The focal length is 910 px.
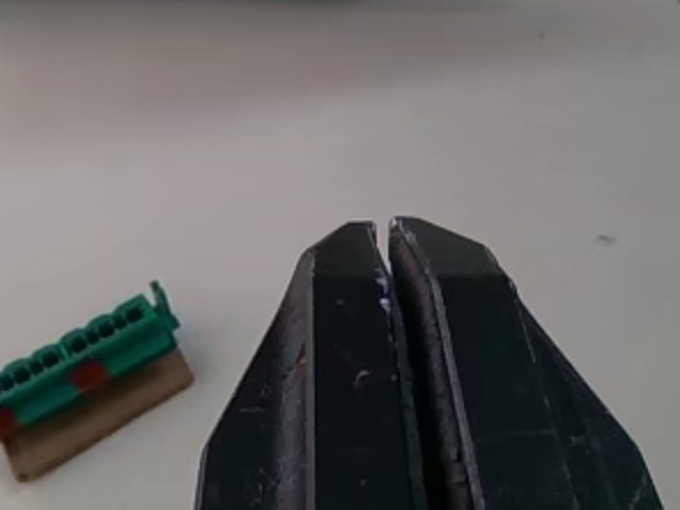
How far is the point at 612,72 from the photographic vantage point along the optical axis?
0.277m

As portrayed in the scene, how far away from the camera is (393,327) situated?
0.075 metres

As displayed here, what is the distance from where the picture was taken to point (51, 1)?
313 millimetres

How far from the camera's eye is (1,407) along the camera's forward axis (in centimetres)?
19.3

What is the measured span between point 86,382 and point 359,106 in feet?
0.386

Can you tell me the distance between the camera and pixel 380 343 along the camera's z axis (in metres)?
0.072

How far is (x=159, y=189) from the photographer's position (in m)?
0.251

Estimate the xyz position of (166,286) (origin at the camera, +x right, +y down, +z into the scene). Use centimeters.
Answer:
(-4.4, 0.8, 23.1)

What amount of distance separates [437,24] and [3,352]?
169 millimetres

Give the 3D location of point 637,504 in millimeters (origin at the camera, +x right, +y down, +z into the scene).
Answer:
(20, 17, 65)

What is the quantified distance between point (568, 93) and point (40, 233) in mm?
158

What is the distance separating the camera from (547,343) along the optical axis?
0.243 feet

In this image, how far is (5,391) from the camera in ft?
0.638

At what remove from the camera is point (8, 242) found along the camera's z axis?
241mm

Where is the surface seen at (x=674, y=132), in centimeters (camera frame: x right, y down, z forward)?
(9.5, -3.5, 26.0)

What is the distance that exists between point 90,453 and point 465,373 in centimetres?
15.3
